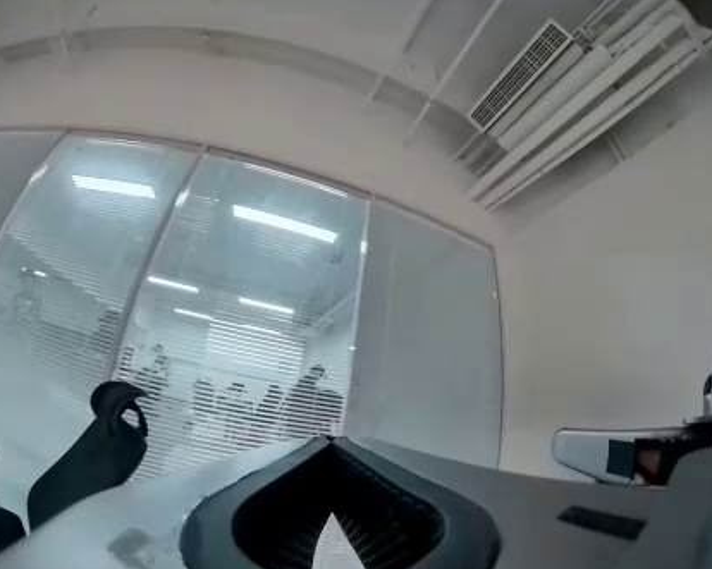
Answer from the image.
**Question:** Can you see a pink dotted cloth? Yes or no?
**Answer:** no

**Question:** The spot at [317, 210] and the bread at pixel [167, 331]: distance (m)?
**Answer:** not in frame

**Question:** For the blind at pixel [222, 373] and the spot at [422, 422], which is farther from the camera?
**Answer:** the spot at [422, 422]

